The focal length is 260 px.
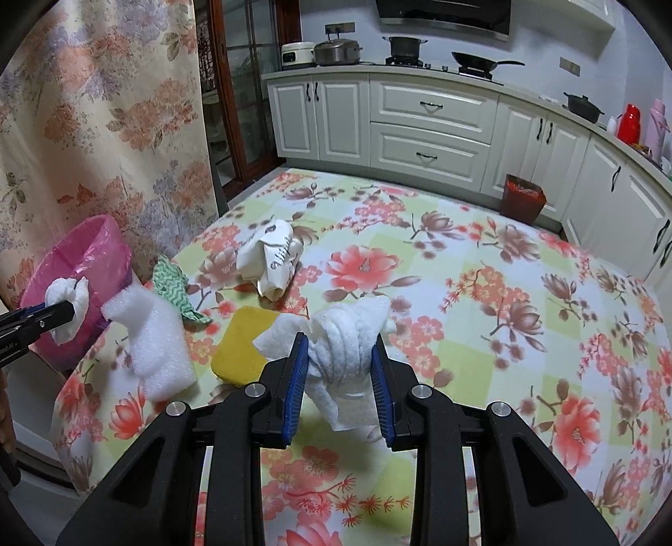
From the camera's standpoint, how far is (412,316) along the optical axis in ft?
0.774

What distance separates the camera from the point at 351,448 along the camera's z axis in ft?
0.519

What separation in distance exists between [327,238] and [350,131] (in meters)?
1.463

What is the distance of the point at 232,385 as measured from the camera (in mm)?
196

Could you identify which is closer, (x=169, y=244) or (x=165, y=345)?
(x=165, y=345)

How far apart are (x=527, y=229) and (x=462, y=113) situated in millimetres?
1187

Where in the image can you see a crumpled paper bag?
(272, 255)

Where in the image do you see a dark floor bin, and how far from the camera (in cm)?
[524,195], 105.9 cm

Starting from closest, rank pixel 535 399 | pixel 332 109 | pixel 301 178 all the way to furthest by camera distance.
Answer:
1. pixel 535 399
2. pixel 301 178
3. pixel 332 109

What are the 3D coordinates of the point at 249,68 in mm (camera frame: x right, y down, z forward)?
(-666, -1568, 1483)

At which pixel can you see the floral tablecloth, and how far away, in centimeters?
(506, 319), 22.2 centimeters

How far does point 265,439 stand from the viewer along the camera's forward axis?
6.1cm

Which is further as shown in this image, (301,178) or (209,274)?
(301,178)

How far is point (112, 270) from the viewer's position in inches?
10.61

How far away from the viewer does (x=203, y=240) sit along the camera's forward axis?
0.345 meters

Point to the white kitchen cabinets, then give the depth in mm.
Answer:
[429,128], 1266 mm

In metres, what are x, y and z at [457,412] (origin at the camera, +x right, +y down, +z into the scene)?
(0.035, 0.040, 0.062)

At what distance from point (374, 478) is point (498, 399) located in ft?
0.388

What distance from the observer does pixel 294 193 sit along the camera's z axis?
41.4cm

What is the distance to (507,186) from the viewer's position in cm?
113.1
